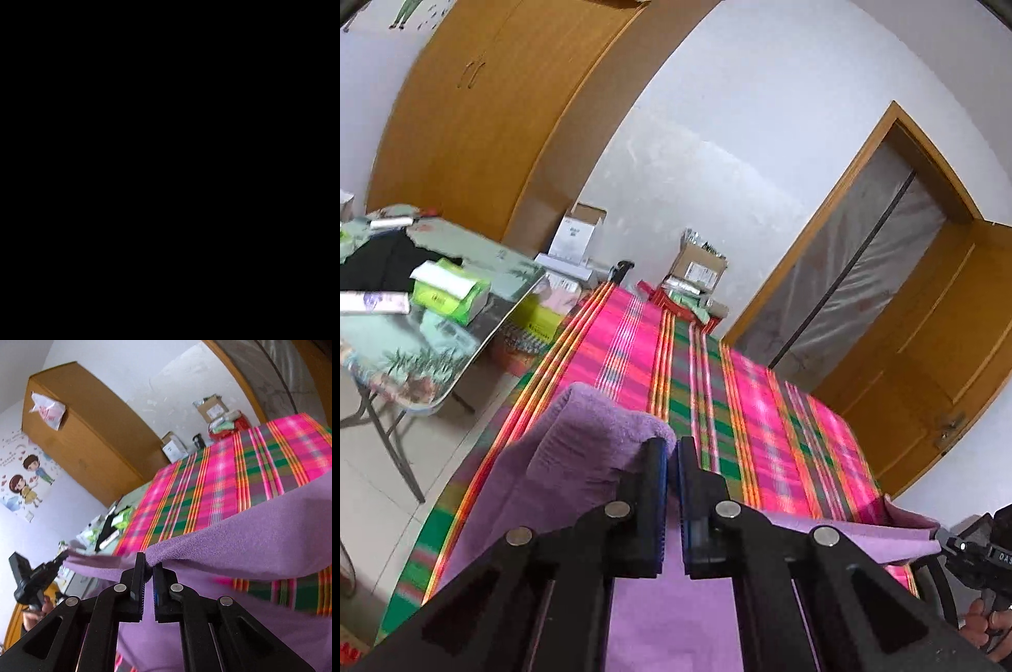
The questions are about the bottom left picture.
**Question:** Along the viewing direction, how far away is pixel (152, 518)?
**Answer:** 505 mm.

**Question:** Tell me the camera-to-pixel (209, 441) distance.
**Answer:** 1347 mm.

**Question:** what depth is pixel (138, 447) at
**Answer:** 1242 mm.

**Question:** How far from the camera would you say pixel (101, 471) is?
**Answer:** 1291 mm.

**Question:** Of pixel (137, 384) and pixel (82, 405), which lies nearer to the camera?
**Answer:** Pixel (82, 405).

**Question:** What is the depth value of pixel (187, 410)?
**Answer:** 1175 mm.

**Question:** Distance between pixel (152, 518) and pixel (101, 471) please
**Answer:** 1006 mm.

